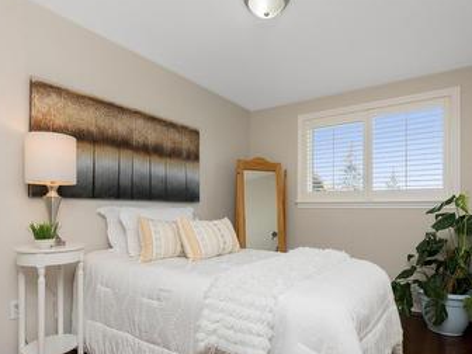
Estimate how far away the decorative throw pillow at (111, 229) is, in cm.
247.8
